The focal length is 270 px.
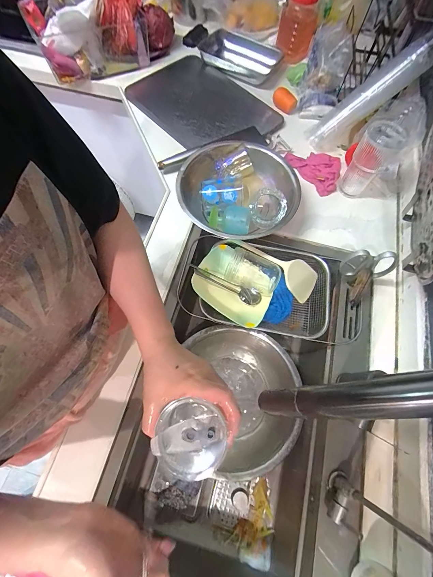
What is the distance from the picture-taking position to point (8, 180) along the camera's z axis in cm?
40.6

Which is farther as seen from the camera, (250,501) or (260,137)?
(260,137)

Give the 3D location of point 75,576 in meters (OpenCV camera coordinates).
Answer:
(-0.130, 0.267, 0.246)

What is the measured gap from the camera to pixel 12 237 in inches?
8.22

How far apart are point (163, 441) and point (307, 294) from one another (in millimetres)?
453

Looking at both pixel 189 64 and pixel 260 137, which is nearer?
pixel 260 137

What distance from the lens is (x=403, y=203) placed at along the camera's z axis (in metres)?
0.718

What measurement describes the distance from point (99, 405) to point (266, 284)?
0.442m

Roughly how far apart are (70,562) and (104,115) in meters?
1.319

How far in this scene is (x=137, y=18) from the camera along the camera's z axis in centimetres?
81.9

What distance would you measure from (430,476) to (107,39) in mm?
1372

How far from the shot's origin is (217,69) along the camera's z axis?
0.913 m

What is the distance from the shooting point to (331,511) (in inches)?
17.29

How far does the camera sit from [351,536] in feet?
1.457

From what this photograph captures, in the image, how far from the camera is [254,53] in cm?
97.4

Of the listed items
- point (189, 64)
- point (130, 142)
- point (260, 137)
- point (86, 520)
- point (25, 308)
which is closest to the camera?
point (25, 308)

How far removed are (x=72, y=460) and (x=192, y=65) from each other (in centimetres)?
123.2

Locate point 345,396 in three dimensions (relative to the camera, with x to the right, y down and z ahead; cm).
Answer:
(10.1, 8.5, 20.7)

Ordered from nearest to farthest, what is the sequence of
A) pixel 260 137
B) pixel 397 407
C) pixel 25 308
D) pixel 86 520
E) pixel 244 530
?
pixel 397 407, pixel 25 308, pixel 86 520, pixel 244 530, pixel 260 137

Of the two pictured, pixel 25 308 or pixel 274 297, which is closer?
pixel 25 308

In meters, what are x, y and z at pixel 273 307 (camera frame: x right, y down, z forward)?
(0.139, 0.046, 0.653)

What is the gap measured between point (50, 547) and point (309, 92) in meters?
1.146

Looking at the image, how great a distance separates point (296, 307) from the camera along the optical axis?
0.671m
